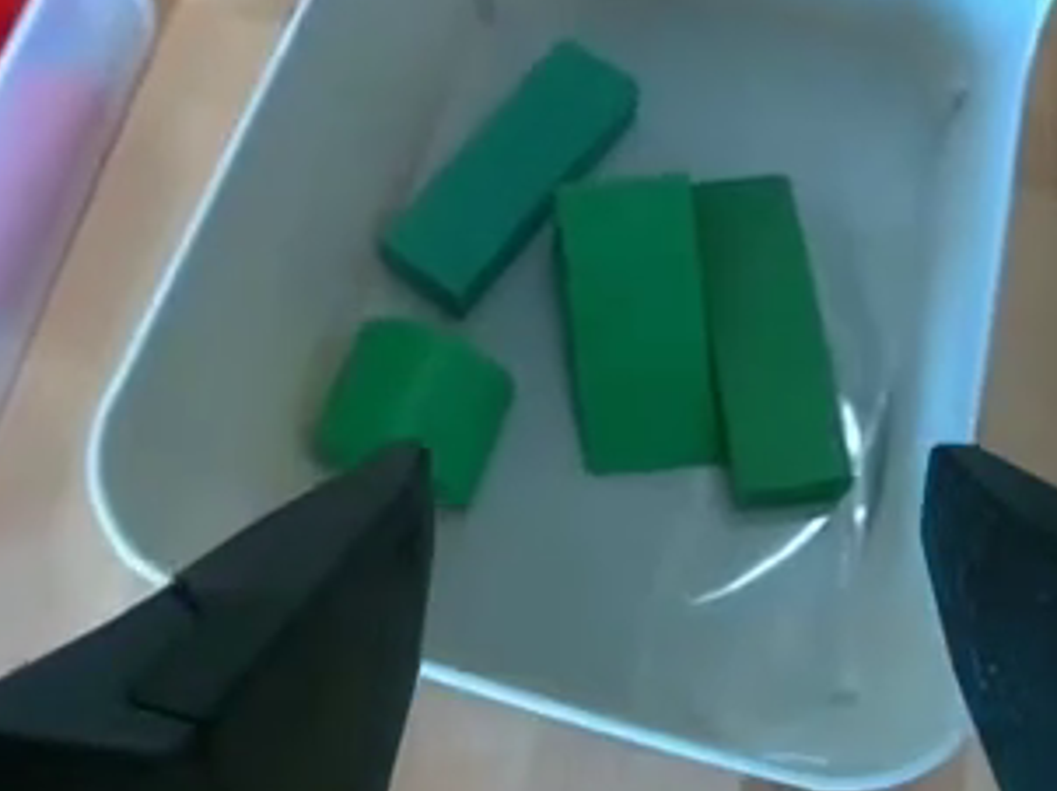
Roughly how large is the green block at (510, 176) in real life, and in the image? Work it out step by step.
Physical span ≈ 7.4 cm
Edge pixels: (413, 285), (610, 66)
Span in the image = √((610 - 413)² + (285 - 66)²) = 295 px
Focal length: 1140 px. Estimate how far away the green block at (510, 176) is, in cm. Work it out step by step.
Depth = focal length × physical span / span in the image = 1140 × 7.4 / 295 = 28.6 cm
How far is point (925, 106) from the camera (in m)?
0.29
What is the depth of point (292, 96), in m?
0.21
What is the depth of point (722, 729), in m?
0.23
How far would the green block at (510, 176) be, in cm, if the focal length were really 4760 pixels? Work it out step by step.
Depth = focal length × physical span / span in the image = 4760 × 7.4 / 295 = 119.4 cm
